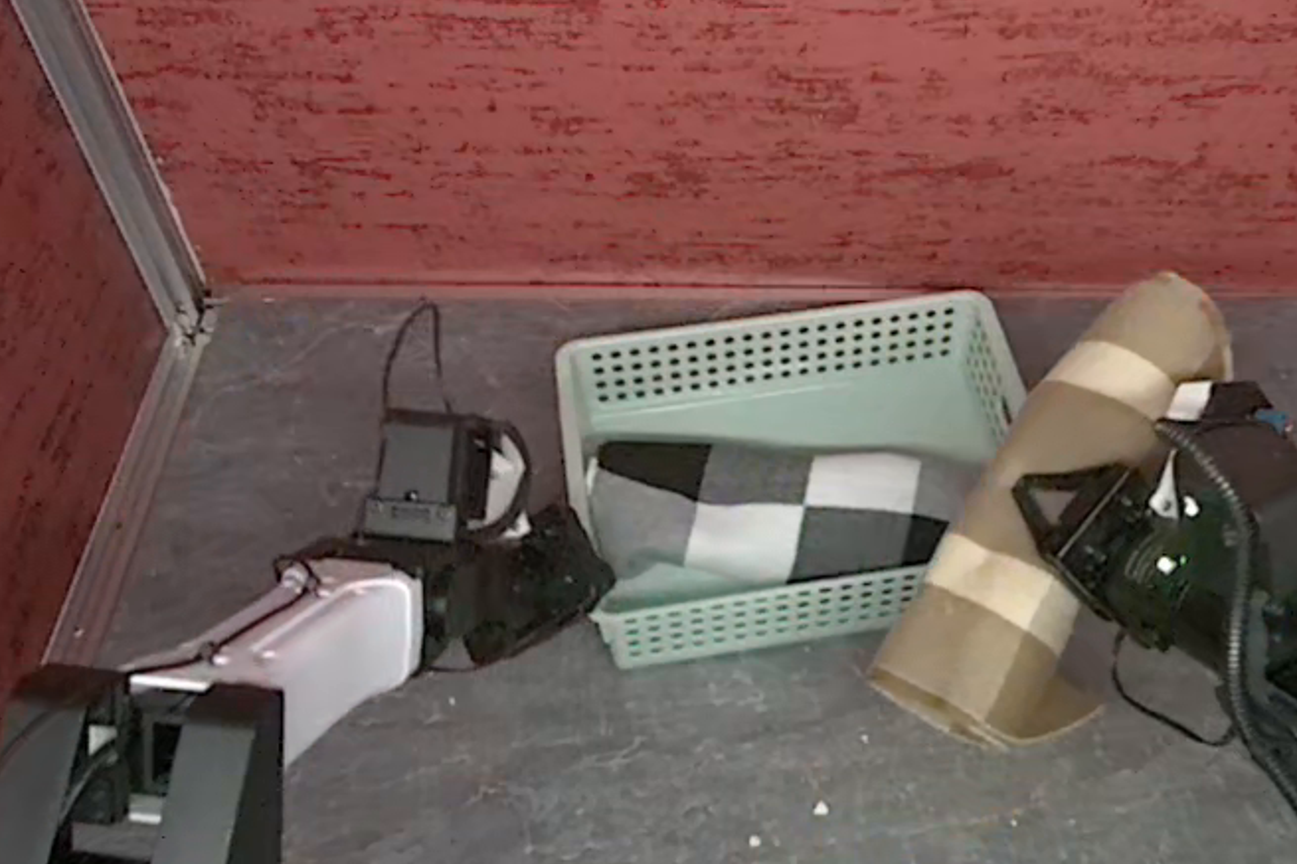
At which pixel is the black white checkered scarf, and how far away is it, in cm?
(671, 518), 101.0 cm
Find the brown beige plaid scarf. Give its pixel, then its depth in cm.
(987, 645), 78.3 cm
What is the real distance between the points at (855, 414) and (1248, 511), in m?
0.56
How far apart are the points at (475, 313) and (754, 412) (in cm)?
26.7
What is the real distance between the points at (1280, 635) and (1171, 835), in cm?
34.1
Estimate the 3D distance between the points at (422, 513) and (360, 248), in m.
0.52
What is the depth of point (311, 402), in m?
1.16
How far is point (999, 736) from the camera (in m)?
0.78
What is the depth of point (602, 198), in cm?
117.5
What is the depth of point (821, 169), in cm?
116.0
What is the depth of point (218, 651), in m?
0.55
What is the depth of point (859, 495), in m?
1.00
